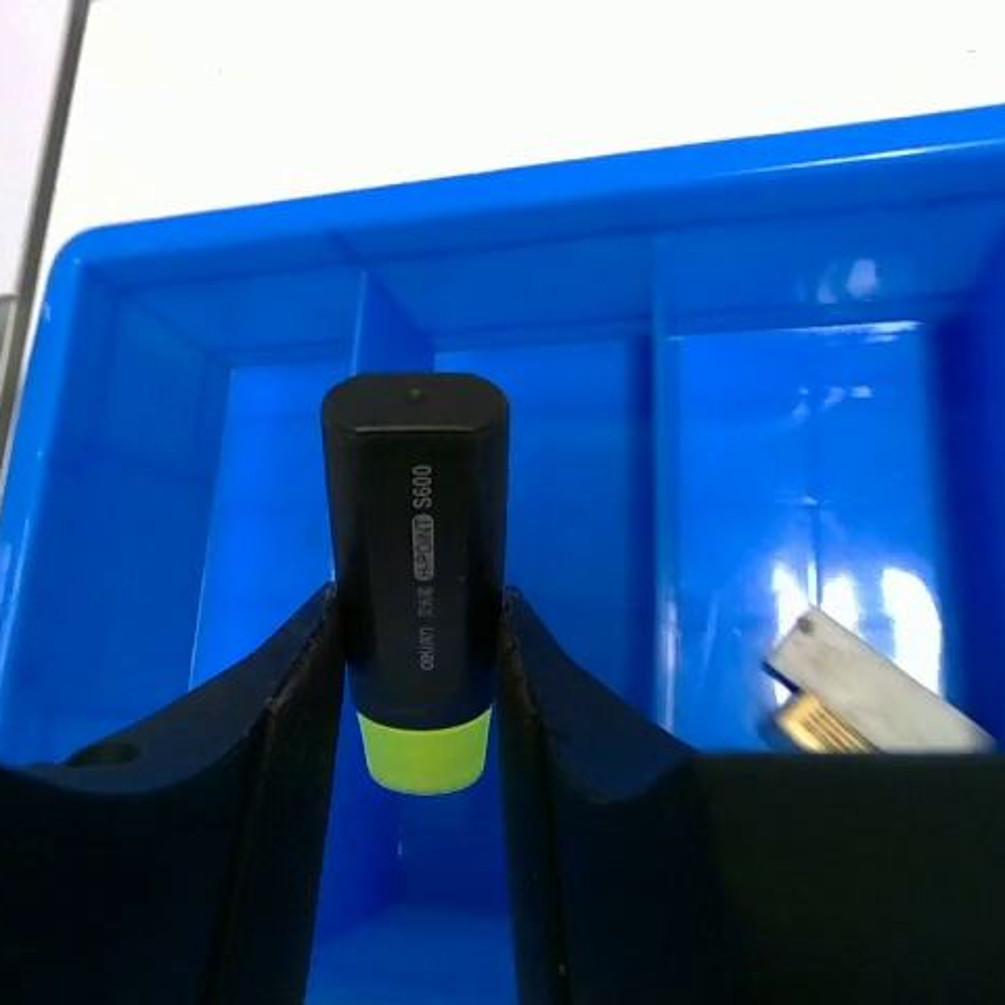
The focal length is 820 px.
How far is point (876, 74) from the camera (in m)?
0.267
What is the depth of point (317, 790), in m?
0.069
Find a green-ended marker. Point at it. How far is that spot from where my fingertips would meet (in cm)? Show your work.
Where the fingertips would meet: pixel (422, 606), depth ≈ 14.9 cm
Green-ended marker: pixel (417, 440), depth ≈ 10.4 cm
Ahead = object depth − fingertip depth = 10.4 − 14.9 = -4.5 cm
Right of the fingertips ≈ 0.1 cm
Down from the fingertips ≈ -2.6 cm
Total distance = √(ahead² + right² + down²) = √((-4.5)² + 0.1² + (-2.6)²) = 5.2 cm
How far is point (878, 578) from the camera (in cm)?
22.4
